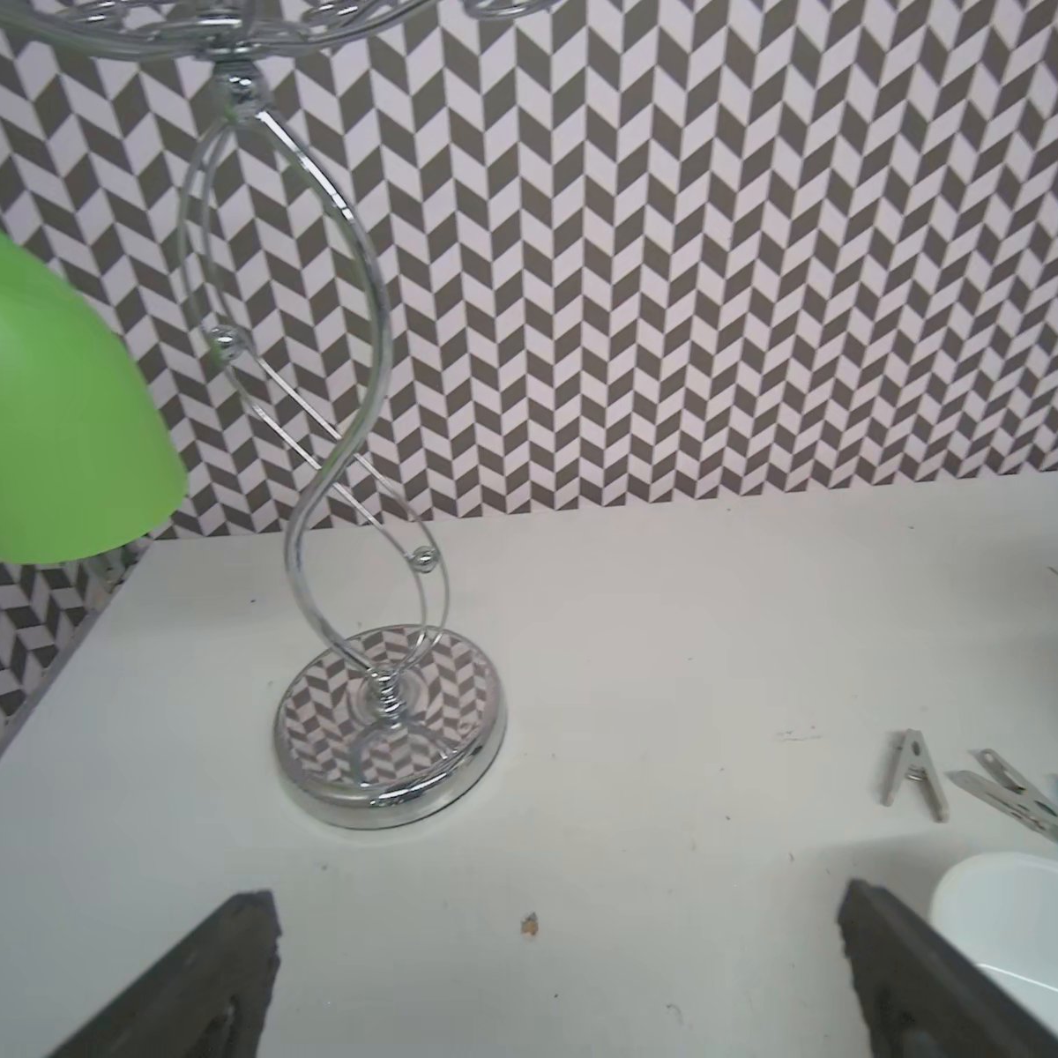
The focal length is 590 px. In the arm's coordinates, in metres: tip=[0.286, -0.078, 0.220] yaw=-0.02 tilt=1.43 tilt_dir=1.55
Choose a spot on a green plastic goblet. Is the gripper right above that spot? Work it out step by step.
Green plastic goblet: at (17, 395)
Going straight down, the gripper lands: below the picture
Error right in the picture ≈ -0.182 m
Error up in the picture ≈ 0.159 m
Picture right, in the arm's axes = (cos(yaw), sin(yaw)) = (cos(-0.02), sin(-0.02)) = (1.000, -0.020)
Picture up, in the arm's axes = (-sin(yaw), cos(yaw)) = (0.020, 1.000)
Move = error right * picture right + error up * picture up = -0.182 * (1.000, -0.020) + 0.159 * (0.020, 1.000) = (-0.179, 0.163) m
Goal = tip + move = (0.286, -0.078) + (-0.179, 0.163) = (0.107, 0.085) m
Distance to move = sqrt((-0.179)^2 + 0.163^2) = 0.242 m
Lined up (within 0.02 m)? 0.242 >= 0.02, so no
